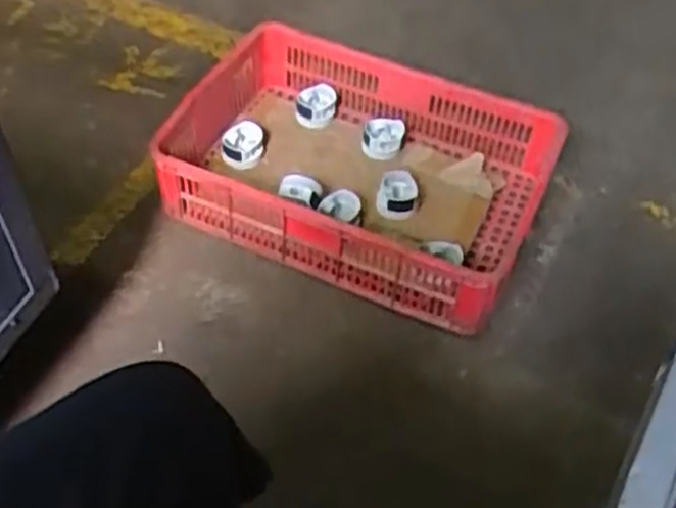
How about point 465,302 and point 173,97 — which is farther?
point 173,97

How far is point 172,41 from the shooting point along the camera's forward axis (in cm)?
165.3

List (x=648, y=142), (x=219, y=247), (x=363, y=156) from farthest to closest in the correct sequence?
(x=648, y=142)
(x=363, y=156)
(x=219, y=247)

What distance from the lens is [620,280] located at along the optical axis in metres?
1.362

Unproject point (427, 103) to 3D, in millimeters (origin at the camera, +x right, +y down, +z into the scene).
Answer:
(169, -283, 1509)

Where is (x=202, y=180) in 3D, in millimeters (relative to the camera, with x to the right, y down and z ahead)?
(-218, -118, 1283)

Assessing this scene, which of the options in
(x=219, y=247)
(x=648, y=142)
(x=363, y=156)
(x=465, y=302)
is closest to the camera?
(x=465, y=302)

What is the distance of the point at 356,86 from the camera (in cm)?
154.8

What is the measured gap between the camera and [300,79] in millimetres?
1563

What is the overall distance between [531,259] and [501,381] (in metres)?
0.250

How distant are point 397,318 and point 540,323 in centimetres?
24.8

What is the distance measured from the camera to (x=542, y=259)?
4.575ft

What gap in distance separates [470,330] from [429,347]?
0.069 m

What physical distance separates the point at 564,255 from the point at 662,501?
1.017 m

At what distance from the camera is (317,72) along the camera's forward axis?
61.29 inches

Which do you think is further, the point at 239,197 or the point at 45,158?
the point at 45,158

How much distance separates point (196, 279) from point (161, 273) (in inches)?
2.21

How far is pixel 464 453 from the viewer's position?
1.245 m

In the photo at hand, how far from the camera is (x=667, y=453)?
43.9 centimetres

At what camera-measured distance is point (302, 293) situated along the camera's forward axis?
51.16 inches

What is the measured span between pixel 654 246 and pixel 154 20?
1063mm

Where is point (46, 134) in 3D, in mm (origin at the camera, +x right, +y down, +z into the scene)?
(-529, -217, 1448)

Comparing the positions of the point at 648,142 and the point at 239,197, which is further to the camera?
the point at 648,142
